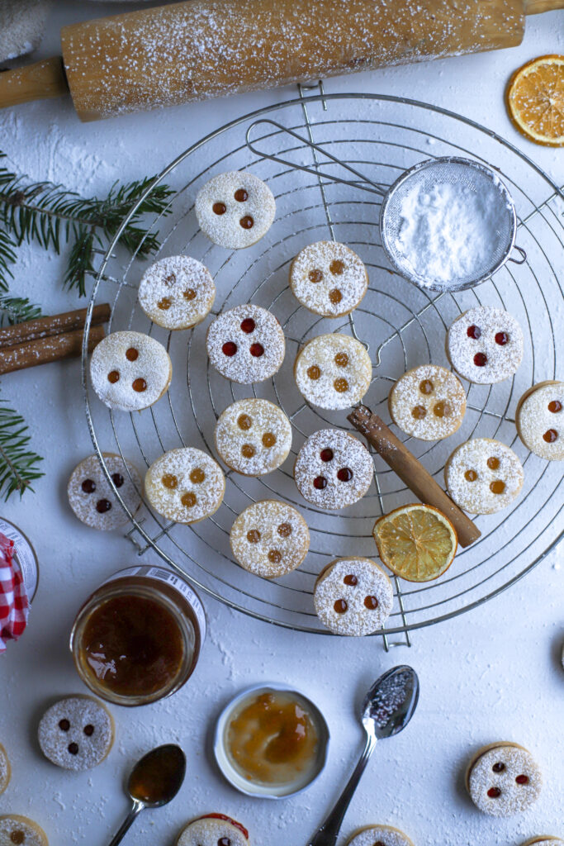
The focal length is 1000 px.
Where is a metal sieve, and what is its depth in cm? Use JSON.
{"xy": [422, 182], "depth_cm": 54.2}
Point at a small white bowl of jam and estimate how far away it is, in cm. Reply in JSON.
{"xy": [271, 742], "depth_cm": 57.9}
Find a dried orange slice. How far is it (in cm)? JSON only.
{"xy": [416, 541], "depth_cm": 54.0}
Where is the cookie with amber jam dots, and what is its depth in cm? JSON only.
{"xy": [130, 371], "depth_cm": 54.3}
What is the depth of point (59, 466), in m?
0.582
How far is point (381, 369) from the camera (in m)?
0.580
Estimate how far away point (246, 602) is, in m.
0.586
